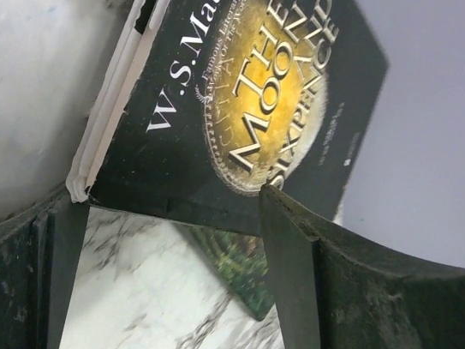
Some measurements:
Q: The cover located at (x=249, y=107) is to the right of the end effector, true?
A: Yes.
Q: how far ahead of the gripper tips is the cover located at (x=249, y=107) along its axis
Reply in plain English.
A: To be level with the cover located at (x=249, y=107), the gripper must still advance 0.042 m.
